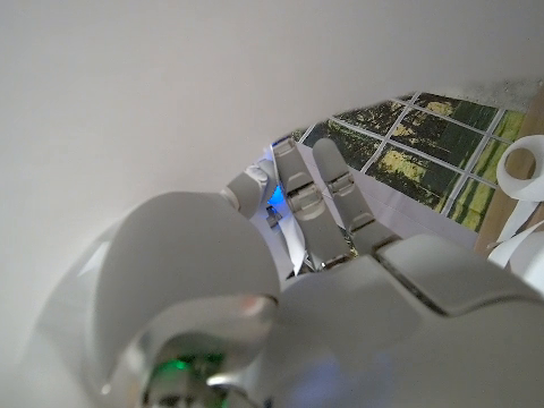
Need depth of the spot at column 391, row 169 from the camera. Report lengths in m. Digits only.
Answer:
0.671
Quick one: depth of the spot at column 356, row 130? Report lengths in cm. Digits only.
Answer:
74.7
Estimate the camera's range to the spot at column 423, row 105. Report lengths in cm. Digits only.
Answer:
74.3
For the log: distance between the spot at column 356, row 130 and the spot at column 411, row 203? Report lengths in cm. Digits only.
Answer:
24.9
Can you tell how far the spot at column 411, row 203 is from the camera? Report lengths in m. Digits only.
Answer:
0.619
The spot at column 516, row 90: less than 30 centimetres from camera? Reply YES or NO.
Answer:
NO
